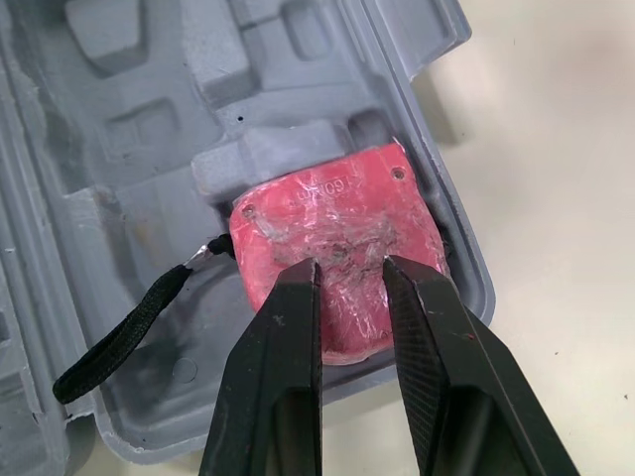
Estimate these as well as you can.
Question: Would you say the black strap at (130, 341) lies more than 20cm from where the camera is?
Answer: No.

Question: Tell me whether the surface at (54, 45) is closer to the camera than the surface at (199, 430).
Answer: No.

Question: Please report the distance between the lens and the surface at (377, 54). Measure in centimetres.
Answer: 12.2cm.

Question: The surface at (4, 324) is how far from the camera in centimetres?
Answer: 11.6cm.

Question: What's the depth of the surface at (399, 120) in this frame in centimetres?
Answer: 12.3cm.

Question: distance from camera to the surface at (609, 351) in centimetres?
Answer: 12.6cm.

Question: What depth does the camera see the surface at (154, 293) at in centimetres?
Answer: 11.4cm.

Question: What is the true 3D distance from the black strap at (130, 341) to the surface at (399, 120) in centimetres?
Answer: 10.4cm.

